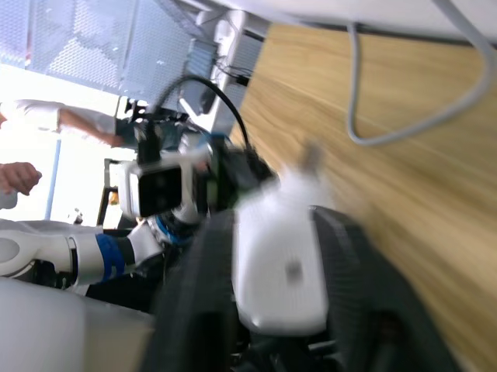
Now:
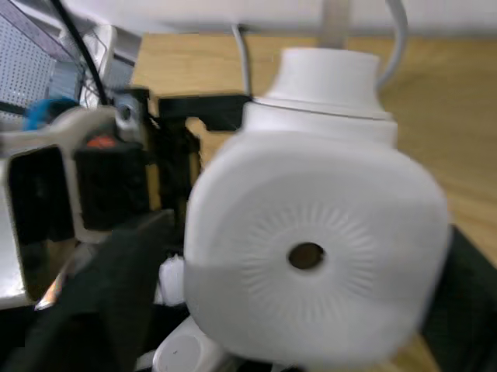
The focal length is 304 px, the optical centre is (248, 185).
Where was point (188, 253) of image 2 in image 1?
moved
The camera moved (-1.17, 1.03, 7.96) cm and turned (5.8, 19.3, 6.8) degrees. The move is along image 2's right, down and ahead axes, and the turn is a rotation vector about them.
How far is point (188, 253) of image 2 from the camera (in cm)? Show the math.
In image 1: it moved, so can't triangulate
Depth by eye ≈ 7.7 cm
